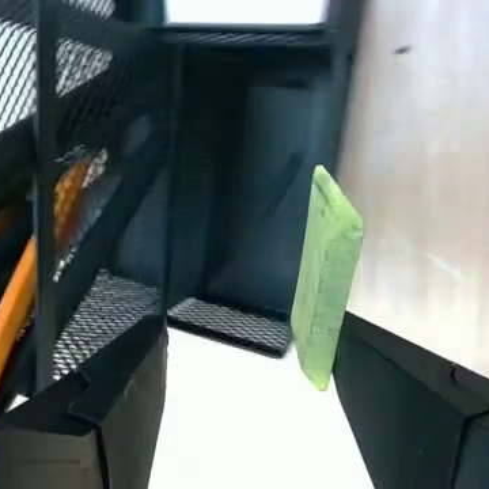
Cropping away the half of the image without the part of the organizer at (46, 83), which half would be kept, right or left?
left
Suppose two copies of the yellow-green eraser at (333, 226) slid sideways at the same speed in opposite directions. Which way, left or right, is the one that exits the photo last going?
left
